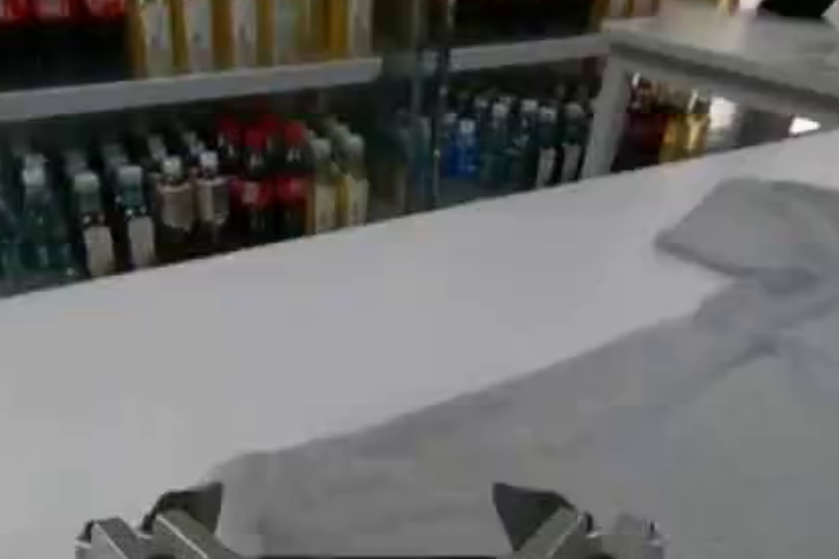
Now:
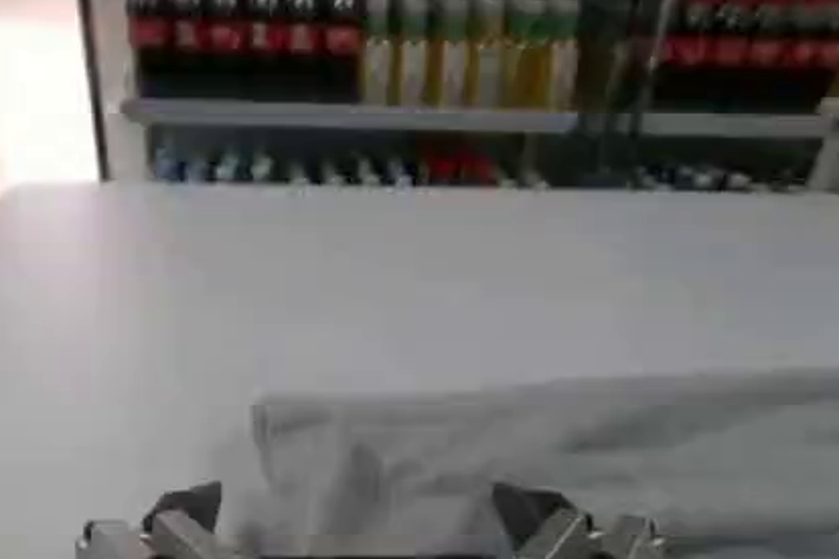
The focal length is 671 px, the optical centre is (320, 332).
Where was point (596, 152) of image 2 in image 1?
[409, 102]
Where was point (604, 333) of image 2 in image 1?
[755, 473]
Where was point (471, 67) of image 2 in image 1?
[263, 19]
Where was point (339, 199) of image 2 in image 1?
[257, 281]
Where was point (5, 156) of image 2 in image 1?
out of view
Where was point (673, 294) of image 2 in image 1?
[752, 367]
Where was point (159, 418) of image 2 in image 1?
out of view
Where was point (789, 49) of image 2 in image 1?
out of view
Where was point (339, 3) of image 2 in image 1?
out of view
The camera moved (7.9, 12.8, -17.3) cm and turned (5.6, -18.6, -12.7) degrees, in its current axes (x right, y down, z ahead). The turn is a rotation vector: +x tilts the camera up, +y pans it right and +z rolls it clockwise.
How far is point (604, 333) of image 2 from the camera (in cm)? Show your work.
Same point in image 1: (755, 473)
Lens distortion: small
With the camera's turn undone = (755, 473) rotated by (-5.6, 18.6, 12.7) degrees = (1118, 765)
Shift in x = 1118 - 604 = 514 px
Pixels from centre = 1118 - 320 = 798 px
Depth = (focal length * move right - pixels from centre * move ahead) / shift = (671 * 7.9 - 798 * (-17.3)) / 514 = (5300.9 - (-13805.4)) / 514 = 19106.3 / 514 = 37.2 cm
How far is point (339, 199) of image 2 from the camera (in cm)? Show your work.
Same point in image 1: (257, 281)
Lens distortion: small
With the camera's turn undone = (257, 281) rotated by (-5.6, 18.6, 12.7) degrees = (482, 358)
Shift in y = 358 - 199 = 159 px
Pixels from centre = 358 - 332 = 26 px
Depth = (focal length * move down - pixels from centre * move ahead) / shift = (671 * 12.8 - 26 * (-17.3)) / 159 = (8588.8 - (-449.8)) / 159 = 9038.6 / 159 = 56.8 cm
